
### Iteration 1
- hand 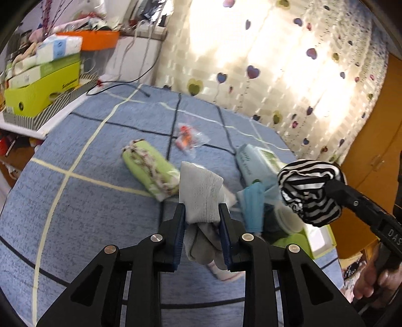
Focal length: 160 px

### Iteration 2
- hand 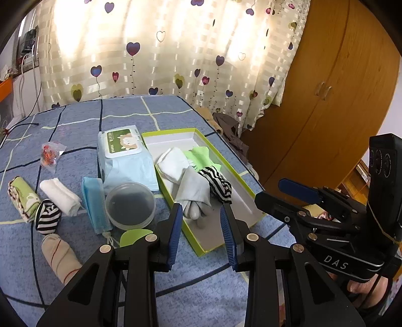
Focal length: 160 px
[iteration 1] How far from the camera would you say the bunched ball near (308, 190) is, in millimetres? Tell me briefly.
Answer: Maybe 125 millimeters.
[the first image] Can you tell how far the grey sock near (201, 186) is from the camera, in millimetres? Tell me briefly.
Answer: I'd say 110 millimeters.
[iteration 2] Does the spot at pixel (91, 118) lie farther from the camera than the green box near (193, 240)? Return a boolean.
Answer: true
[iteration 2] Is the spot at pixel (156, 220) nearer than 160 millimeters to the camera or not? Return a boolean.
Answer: false
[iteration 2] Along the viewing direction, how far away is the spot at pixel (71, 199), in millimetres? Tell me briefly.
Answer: Maybe 182 millimeters.
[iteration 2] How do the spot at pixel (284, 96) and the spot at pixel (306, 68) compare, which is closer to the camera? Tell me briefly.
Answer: The spot at pixel (306, 68) is closest.
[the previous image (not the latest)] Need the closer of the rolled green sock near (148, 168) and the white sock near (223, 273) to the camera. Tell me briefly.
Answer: The white sock, I think.
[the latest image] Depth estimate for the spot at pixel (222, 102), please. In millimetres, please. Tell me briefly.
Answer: Roughly 925 millimeters.
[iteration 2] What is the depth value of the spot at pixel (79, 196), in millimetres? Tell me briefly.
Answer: Looks like 212 millimeters.
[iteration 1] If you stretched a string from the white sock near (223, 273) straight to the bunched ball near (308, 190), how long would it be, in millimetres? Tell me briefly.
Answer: The distance is about 141 millimeters.
